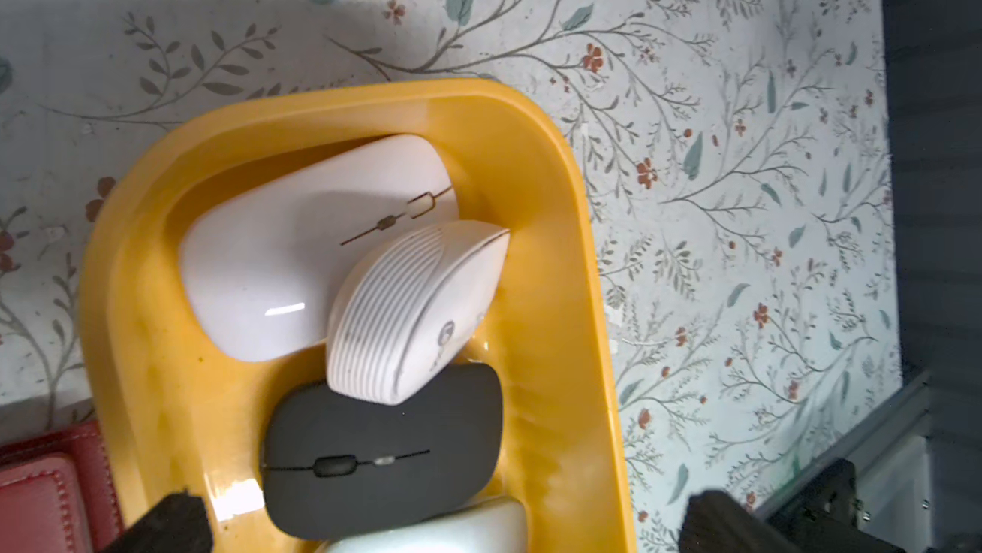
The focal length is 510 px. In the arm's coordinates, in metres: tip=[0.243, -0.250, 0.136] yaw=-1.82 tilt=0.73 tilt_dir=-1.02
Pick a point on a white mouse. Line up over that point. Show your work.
White mouse: at (271, 252)
Where the gripper would land: (283, 383)
Error right in the image ≈ -0.008 m
Error up in the image ≈ 0.045 m
Image right, in the arm's axes = (cos(yaw), sin(yaw)) = (cos(-1.82), sin(-1.82)) = (-0.247, -0.969)
Image up, in the arm's axes = (-sin(yaw), cos(yaw)) = (0.969, -0.247)
Move = error right × image right + error up × image up = -0.008 × (-0.247, -0.969) + 0.045 × (0.969, -0.247) = (0.046, -0.003) m
Goal = tip + move = (0.243, -0.250) + (0.046, -0.003) = (0.289, -0.253) m
Distance to move = √(0.046² + (-0.003)²) = 0.046 m
Already lined up (within 0.02 m)? 0.046 ≥ 0.02, so no
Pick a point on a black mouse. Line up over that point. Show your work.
Black mouse: at (366, 467)
Where the gripper would land: (283, 383)
Error right in the image ≈ 0.027 m
Error up in the image ≈ -0.030 m
Image right, in the arm's axes = (cos(yaw), sin(yaw)) = (cos(-1.82), sin(-1.82)) = (-0.247, -0.969)
Image up, in the arm's axes = (-sin(yaw), cos(yaw)) = (0.969, -0.247)
Move = error right × image right + error up × image up = 0.027 × (-0.247, -0.969) + (-0.030) × (0.969, -0.247) = (-0.036, -0.019) m
Goal = tip + move = (0.243, -0.250) + (-0.036, -0.019) = (0.207, -0.269) m
Distance to move = √((-0.036)² + (-0.019)²) = 0.041 m
Already lined up (within 0.02 m)? 0.041 ≥ 0.02, so no
